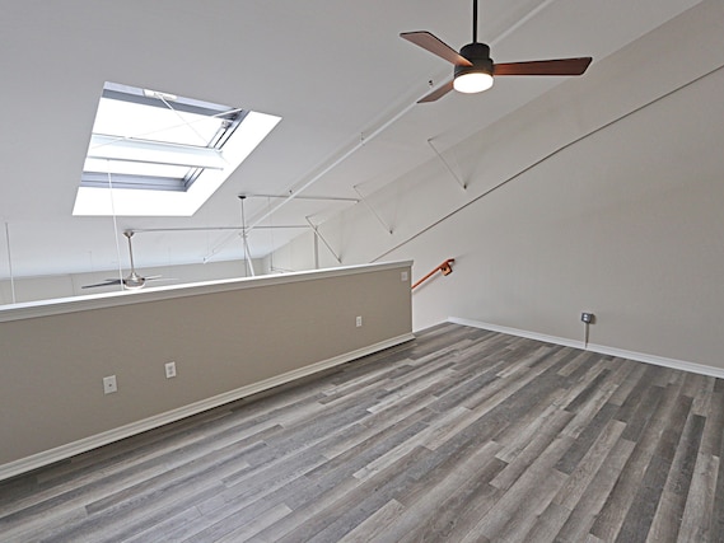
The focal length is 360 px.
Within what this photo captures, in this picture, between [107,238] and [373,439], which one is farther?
[107,238]

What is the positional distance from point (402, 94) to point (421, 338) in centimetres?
288

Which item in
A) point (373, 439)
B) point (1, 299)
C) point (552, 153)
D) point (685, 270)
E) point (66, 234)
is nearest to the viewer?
point (373, 439)

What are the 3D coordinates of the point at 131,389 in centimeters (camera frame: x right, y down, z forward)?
(-164, 85, 268)

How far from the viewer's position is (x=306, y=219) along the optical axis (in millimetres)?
7382

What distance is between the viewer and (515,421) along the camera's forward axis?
265 cm

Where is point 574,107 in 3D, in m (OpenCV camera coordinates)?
(2.40, -1.85, 4.00)

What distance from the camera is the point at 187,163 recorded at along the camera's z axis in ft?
14.7

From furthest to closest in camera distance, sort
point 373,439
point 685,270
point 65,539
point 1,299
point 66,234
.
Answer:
point 1,299
point 66,234
point 685,270
point 373,439
point 65,539

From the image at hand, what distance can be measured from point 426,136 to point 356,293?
7.53ft

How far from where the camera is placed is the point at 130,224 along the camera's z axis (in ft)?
18.0

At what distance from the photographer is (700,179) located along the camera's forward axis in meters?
3.29

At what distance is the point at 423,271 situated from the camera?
5.91 meters

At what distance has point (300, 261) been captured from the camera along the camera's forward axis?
336 inches

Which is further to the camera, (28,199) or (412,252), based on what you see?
(412,252)

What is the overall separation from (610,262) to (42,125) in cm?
541

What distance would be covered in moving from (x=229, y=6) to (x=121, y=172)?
341 centimetres

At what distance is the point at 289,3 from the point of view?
92.8 inches

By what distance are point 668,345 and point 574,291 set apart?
3.31ft

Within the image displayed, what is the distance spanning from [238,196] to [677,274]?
5348 millimetres

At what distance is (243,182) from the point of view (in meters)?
4.93

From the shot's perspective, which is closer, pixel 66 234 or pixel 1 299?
pixel 66 234

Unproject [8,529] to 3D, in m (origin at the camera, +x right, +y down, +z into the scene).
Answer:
(-1.73, 1.27, 1.86)
